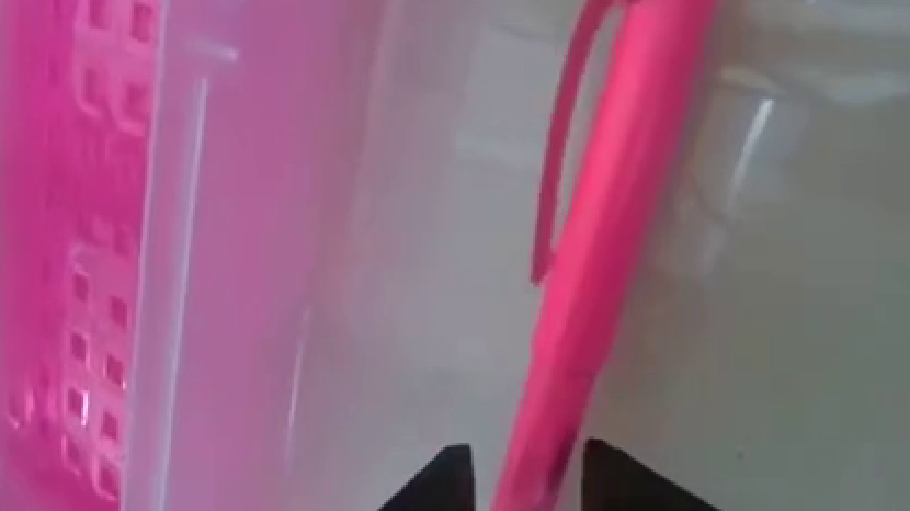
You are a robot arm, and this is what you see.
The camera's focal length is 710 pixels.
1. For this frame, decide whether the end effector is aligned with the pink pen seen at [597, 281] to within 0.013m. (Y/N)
N.
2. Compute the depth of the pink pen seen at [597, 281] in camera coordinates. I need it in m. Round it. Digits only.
0.10
